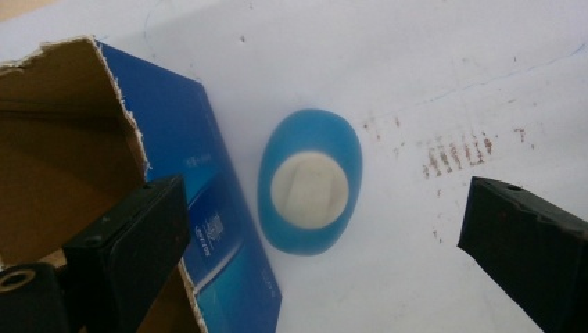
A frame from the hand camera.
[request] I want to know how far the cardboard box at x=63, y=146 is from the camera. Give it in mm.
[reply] 231 mm.
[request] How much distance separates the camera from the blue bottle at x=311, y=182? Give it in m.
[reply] 0.121 m.
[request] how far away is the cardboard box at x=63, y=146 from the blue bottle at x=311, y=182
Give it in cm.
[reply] 21.7 cm.
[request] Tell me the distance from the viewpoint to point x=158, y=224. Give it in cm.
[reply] 7.8 cm.
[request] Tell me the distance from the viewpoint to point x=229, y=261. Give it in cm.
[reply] 22.9 cm.
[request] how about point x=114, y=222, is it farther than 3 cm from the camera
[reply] Yes.
